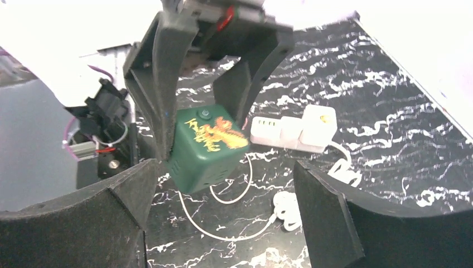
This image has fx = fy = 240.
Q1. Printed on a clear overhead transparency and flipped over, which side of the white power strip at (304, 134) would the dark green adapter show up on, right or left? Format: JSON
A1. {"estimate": "right"}

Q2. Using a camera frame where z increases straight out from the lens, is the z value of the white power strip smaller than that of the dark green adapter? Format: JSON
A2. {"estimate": "no"}

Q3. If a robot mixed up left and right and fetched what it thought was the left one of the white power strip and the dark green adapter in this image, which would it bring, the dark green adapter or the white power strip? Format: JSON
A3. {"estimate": "the white power strip"}

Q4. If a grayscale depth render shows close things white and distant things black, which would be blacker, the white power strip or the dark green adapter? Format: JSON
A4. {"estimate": "the white power strip"}

